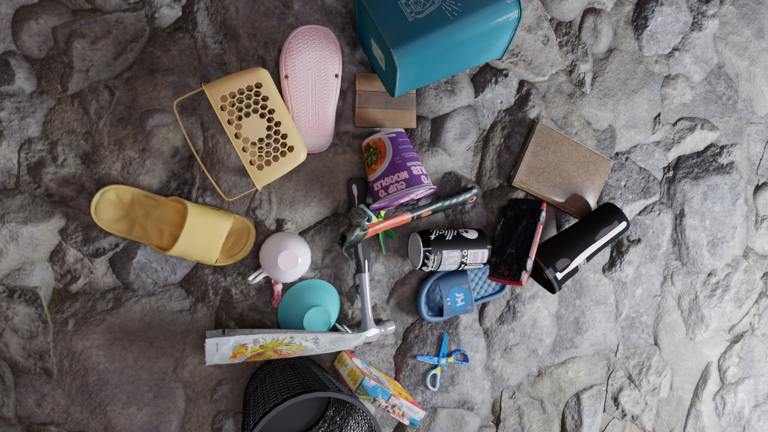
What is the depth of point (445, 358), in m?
1.125
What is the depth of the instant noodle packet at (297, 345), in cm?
95.6
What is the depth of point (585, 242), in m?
1.080
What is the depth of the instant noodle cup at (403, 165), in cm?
99.0
